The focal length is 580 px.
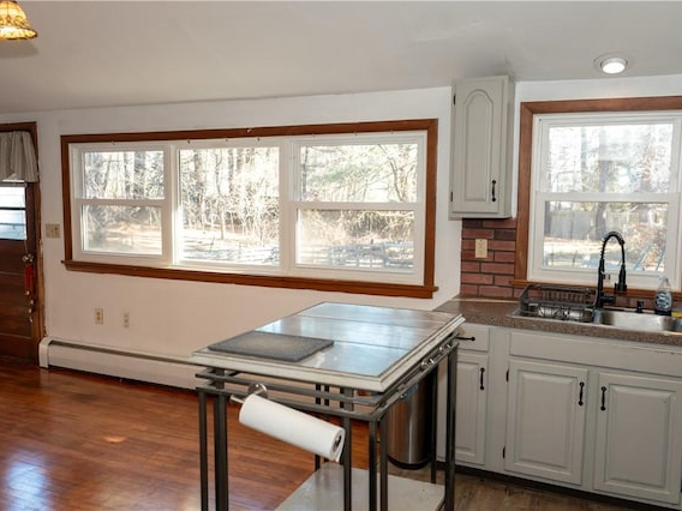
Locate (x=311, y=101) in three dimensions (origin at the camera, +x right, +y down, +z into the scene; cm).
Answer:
(-19, -98, 370)

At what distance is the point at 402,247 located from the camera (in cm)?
361

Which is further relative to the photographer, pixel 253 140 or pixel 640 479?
pixel 253 140

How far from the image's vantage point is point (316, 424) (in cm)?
151

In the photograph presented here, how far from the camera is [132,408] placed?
12.8 feet

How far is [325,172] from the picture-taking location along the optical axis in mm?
3754

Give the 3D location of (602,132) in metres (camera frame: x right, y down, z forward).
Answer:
(1.39, -0.66, 3.10)

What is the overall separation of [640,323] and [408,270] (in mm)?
1304

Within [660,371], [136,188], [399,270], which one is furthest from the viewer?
[136,188]

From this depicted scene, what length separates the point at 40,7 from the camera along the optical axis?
284cm

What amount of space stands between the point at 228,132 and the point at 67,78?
1.06m

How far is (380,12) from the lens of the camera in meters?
2.61

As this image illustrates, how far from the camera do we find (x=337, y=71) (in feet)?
10.7

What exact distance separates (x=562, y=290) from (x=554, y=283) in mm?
158

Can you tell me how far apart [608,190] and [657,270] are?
489 mm

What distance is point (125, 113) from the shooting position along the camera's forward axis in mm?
4309

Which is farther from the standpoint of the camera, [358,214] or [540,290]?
[358,214]

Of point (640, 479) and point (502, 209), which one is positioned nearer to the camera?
point (640, 479)

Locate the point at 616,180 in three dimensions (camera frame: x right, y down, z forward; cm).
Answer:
(146, -40, 309)

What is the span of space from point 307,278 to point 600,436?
194cm

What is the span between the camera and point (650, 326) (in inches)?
112

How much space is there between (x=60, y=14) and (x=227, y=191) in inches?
59.5

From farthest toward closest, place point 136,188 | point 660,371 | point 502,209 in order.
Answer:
1. point 136,188
2. point 502,209
3. point 660,371
